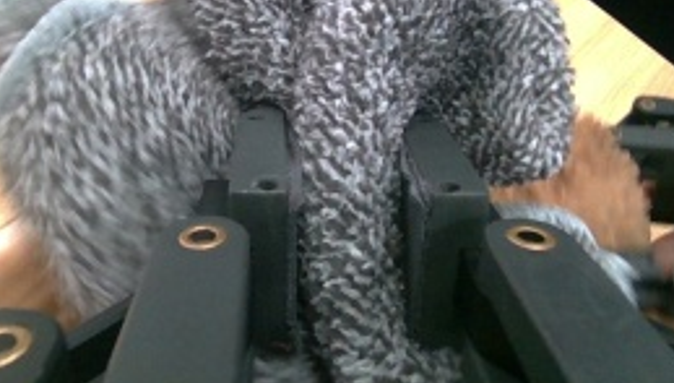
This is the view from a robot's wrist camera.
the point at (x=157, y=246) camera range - 7.2 centimeters
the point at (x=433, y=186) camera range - 8.3 centimeters
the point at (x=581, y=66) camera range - 39.3 centimeters
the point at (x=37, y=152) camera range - 9.3 centimeters
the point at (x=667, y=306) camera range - 19.0 centimeters
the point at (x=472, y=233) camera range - 8.3 centimeters
